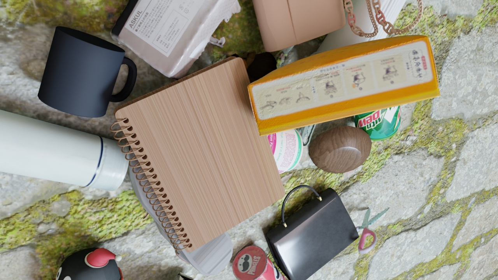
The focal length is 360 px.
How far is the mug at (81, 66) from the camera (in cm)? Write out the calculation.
Edges: (45, 64), (133, 87)
Physical size ≈ 10.4 cm
Size in pixels = √((133 − 45)² + (87 − 64)²) = 91 px
Distance = focal length × physical size / size in pixels = 360 × 10.4 / 91 = 41.1 cm
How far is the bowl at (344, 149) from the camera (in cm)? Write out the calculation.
Edges: (308, 148), (371, 148)
Physical size ≈ 11.6 cm
Size in pixels = 371 − 308 = 63 px
Distance = focal length × physical size / size in pixels = 360 × 11.6 / 63 = 66.3 cm
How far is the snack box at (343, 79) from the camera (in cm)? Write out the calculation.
Edges: (251, 105), (434, 62)
Physical size ≈ 23.6 cm
Size in pixels = √((434 − 251)² + (105 − 62)²) = 188 px
Distance = focal length × physical size / size in pixels = 360 × 23.6 / 188 = 45.2 cm
